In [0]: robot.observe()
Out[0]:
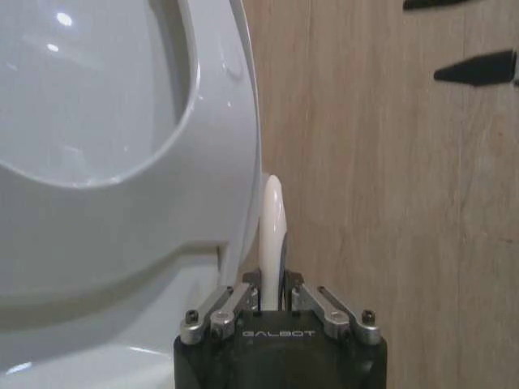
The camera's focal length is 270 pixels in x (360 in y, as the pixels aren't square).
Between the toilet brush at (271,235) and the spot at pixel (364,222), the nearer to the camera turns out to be the toilet brush at (271,235).
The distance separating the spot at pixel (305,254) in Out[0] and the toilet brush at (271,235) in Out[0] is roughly 44.2 cm.
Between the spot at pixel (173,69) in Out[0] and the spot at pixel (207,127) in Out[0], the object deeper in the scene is the spot at pixel (173,69) in Out[0].
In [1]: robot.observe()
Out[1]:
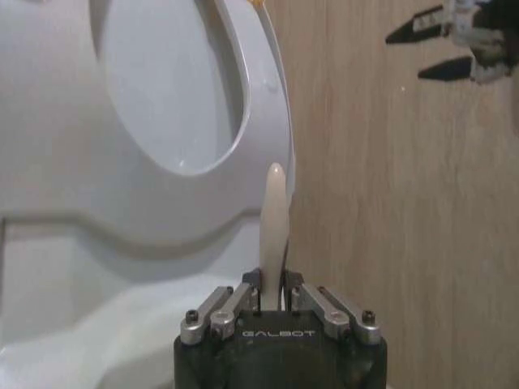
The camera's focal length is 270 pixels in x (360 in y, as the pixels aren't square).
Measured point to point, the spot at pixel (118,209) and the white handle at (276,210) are 17.1 cm apart.
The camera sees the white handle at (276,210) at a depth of 20.1 cm.
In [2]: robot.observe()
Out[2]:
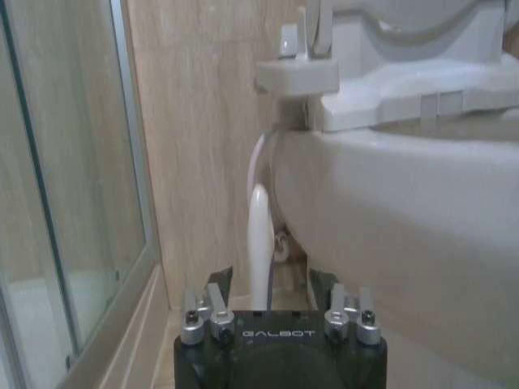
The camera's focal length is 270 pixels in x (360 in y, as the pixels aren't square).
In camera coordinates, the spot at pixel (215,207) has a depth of 81.8 cm.
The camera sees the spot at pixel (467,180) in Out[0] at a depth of 43.3 cm.
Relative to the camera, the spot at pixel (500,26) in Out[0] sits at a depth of 42.5 cm.
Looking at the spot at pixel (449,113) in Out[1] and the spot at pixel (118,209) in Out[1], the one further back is the spot at pixel (449,113) in Out[1].
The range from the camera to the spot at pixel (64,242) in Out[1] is 24.5 cm.
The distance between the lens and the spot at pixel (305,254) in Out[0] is 62.2 cm.
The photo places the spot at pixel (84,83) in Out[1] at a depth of 25.2 cm.
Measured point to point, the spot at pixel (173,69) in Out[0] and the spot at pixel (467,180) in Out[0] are 47.1 cm apart.
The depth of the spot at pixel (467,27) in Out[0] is 45.1 cm.
